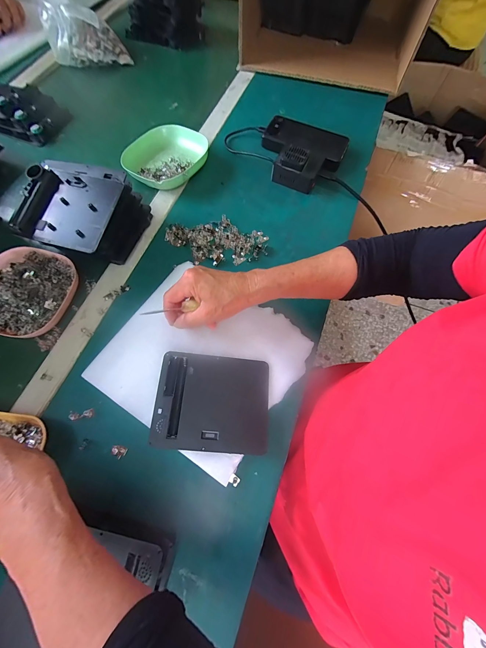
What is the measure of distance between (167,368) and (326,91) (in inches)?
26.99

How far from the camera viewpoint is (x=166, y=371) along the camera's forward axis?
0.334m

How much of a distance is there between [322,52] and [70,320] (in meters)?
0.871

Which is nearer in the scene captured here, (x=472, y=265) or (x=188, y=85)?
(x=472, y=265)

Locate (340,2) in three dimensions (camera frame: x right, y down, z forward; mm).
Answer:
(206, -684, 587)

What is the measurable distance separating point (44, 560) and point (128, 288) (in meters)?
0.310

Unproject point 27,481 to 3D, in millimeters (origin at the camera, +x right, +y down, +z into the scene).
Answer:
(-177, 129, 215)

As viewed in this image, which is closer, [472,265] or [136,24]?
[472,265]

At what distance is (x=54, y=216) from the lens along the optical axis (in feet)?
1.173

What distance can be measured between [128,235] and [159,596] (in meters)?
0.421

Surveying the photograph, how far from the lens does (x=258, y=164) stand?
0.492 m

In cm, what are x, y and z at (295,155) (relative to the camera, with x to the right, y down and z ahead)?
(8.9, -28.7, 46.4)

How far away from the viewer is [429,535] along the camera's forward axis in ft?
0.568

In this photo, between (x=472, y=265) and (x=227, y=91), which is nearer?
(x=472, y=265)

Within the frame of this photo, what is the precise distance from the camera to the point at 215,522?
11.62 inches

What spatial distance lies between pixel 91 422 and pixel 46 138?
553 mm

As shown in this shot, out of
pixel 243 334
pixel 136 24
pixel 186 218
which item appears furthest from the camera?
pixel 136 24

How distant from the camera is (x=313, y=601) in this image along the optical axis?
1.031ft

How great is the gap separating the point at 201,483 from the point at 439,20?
1.562m

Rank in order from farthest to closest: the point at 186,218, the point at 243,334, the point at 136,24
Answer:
the point at 136,24 > the point at 186,218 > the point at 243,334

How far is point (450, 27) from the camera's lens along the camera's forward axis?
3.167 ft

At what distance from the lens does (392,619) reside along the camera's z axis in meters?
0.168

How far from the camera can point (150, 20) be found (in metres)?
0.637
